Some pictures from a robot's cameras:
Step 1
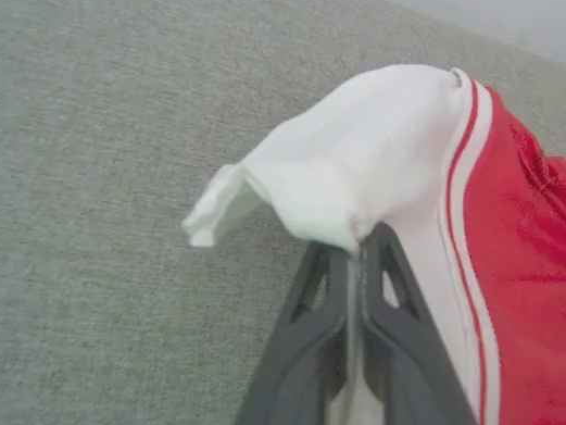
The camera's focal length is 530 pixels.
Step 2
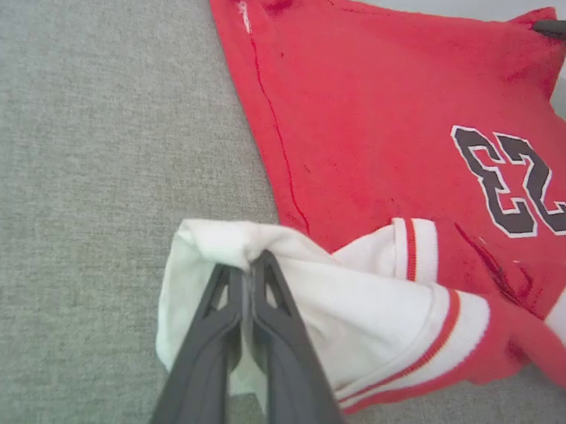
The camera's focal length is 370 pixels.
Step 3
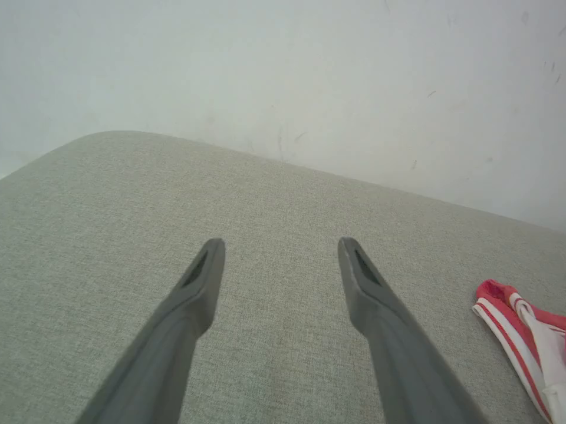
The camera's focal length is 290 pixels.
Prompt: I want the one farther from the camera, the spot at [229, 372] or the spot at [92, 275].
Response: The spot at [92, 275], I'd say.

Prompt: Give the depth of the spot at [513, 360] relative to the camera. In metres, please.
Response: 0.204 m from the camera.

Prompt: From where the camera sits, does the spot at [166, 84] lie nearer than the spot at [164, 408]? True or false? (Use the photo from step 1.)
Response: false

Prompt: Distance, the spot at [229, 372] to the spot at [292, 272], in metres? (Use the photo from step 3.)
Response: It comes to 0.091 m.

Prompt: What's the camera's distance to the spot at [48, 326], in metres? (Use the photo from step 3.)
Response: It's roughly 0.192 m from the lens.

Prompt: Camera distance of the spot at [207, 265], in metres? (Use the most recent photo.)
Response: The spot at [207, 265] sits about 0.088 m away.

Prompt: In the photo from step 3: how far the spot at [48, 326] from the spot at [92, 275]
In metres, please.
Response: Looks like 0.043 m.

